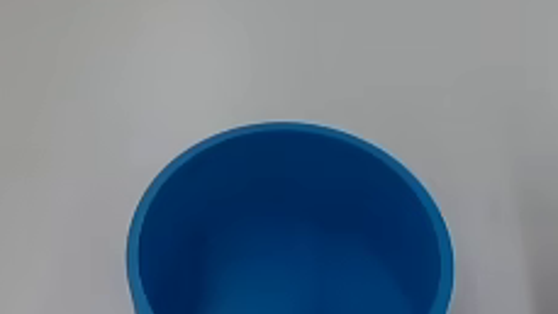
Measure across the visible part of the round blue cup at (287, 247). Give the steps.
Physical size ≈ 15.9 cm
Endpoints: (127, 247), (449, 247)
Apparent size = 449 - 127 = 322 px
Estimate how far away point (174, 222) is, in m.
0.422
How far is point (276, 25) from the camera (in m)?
0.665
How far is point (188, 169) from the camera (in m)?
0.415
